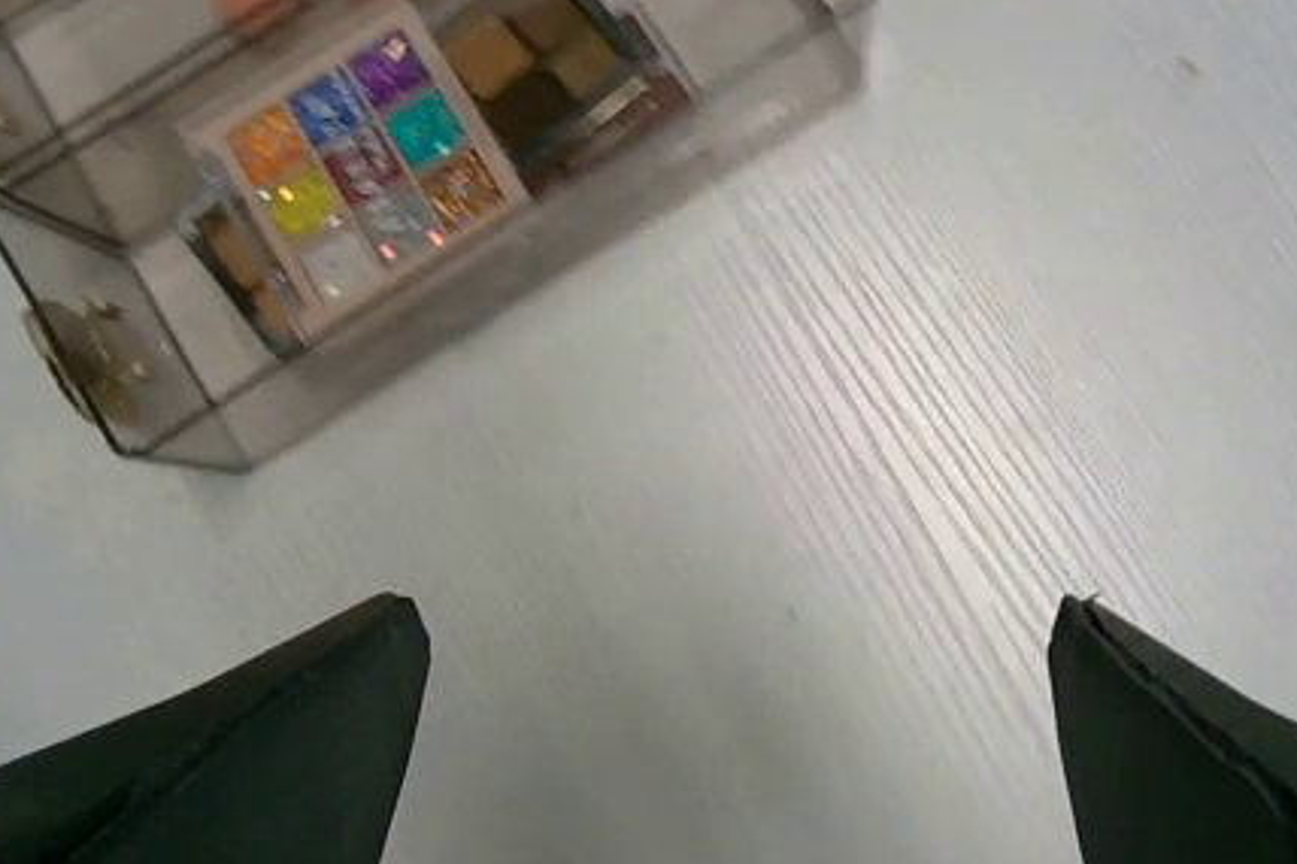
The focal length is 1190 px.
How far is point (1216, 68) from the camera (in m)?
0.353
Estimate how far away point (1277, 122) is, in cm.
35.2
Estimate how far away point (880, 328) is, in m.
0.352
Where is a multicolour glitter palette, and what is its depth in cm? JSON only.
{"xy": [365, 159], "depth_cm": 31.2}
